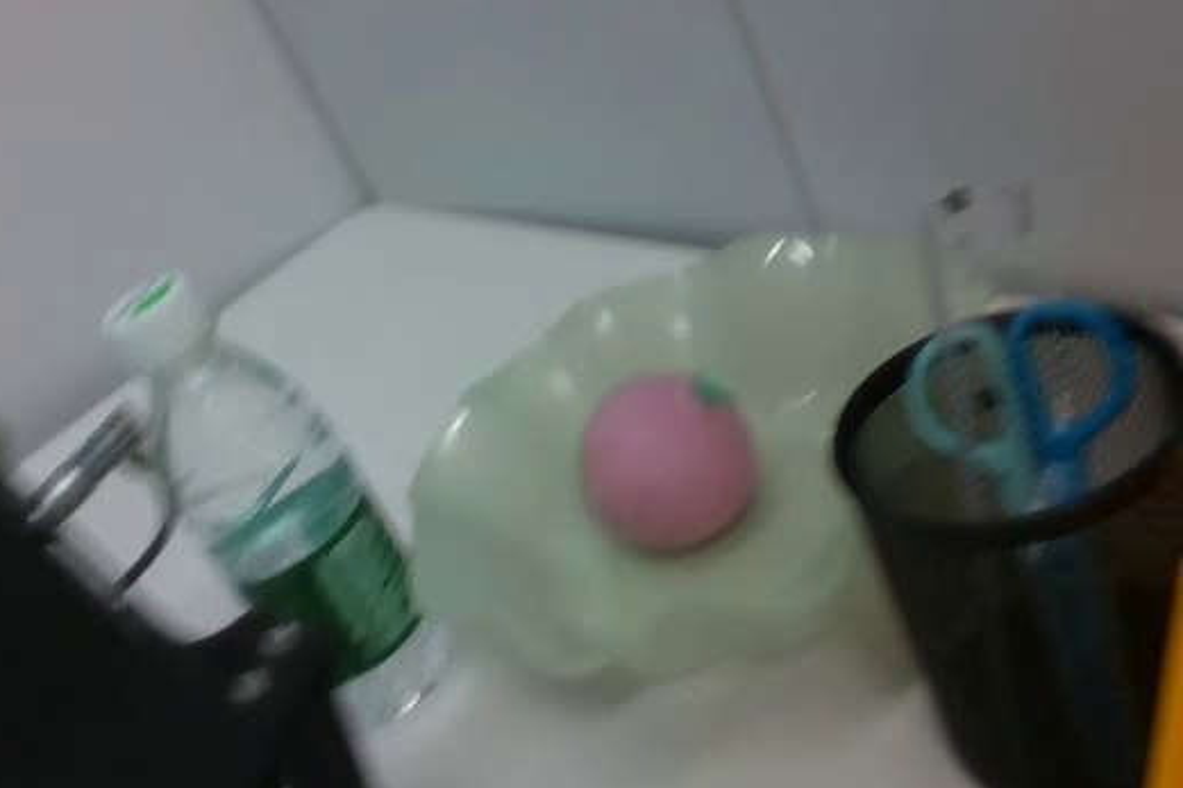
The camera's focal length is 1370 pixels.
| the pink peach at 666,462 width | 6.2 centimeters |
| the pink peach at 666,462 z distance from camera | 47.4 centimeters |
| point-to-point distance the pale green fruit plate at 516,534–the pink peach at 666,462 | 7.7 centimeters |
